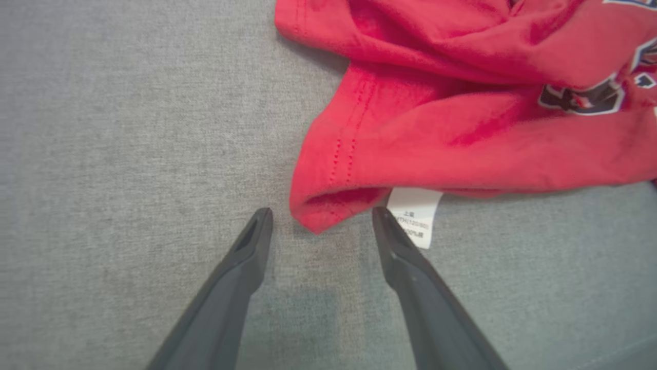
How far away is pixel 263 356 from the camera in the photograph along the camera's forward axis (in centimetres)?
10.0

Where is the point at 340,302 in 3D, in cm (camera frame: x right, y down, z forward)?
(0.5, 4.6, 11.0)

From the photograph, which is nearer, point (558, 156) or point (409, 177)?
point (409, 177)

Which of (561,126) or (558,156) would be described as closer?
(558,156)

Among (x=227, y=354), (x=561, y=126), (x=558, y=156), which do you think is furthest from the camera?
(x=561, y=126)

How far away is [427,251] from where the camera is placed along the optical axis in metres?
0.125

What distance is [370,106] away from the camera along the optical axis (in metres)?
0.125

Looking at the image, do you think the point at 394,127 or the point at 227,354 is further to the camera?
the point at 394,127

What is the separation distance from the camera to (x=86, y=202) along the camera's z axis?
104mm

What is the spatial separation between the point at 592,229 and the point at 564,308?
0.054 m

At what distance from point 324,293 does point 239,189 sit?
0.060 m

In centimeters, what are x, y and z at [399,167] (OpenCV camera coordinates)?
(2.5, -1.1, 9.1)

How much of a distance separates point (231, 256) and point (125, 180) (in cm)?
7.0

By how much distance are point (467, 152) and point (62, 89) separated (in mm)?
192

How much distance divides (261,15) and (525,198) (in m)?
0.193

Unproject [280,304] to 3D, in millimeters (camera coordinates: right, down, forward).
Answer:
(-20, 45, 106)

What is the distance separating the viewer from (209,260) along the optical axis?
105 millimetres

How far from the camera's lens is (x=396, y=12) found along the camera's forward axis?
0.386ft

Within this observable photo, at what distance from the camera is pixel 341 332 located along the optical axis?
0.353 feet

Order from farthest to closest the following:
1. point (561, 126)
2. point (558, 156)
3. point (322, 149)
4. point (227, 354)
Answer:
1. point (561, 126)
2. point (558, 156)
3. point (322, 149)
4. point (227, 354)

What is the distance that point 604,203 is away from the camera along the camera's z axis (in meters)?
0.157

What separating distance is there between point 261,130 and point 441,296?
10.5 centimetres

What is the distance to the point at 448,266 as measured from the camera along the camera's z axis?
0.413ft
